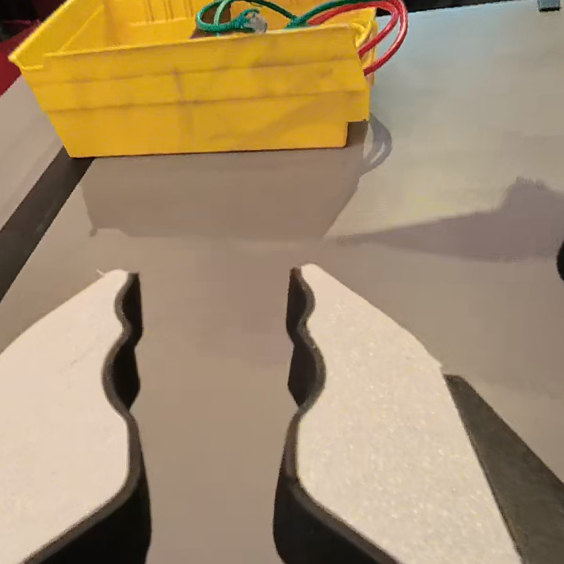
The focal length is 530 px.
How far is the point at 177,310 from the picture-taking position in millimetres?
349

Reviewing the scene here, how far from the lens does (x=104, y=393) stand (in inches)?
3.28

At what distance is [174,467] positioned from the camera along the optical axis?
0.267 meters

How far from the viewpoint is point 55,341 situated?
0.309ft

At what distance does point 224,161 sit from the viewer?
0.478 m

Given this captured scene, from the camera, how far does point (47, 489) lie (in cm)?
6.6

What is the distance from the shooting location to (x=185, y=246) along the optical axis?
39.6 centimetres

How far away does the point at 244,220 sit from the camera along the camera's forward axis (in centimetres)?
41.4
